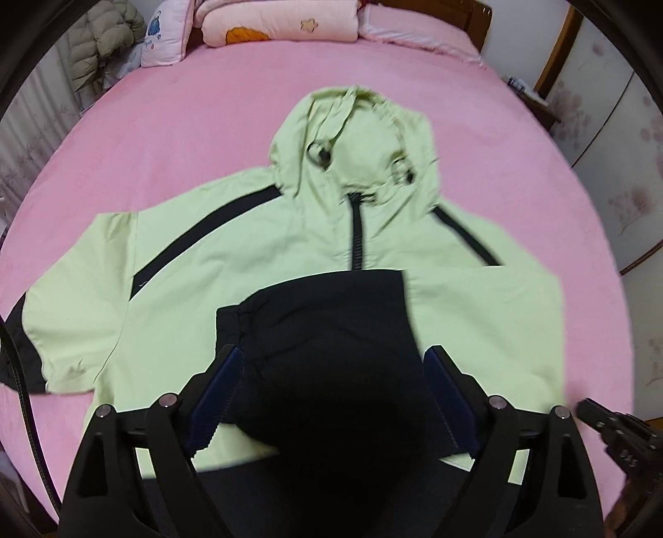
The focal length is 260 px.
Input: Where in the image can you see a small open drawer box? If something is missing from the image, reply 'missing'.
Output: missing
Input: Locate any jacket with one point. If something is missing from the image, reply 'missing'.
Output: [265, 265]
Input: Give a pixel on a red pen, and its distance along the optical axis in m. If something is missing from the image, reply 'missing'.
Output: missing
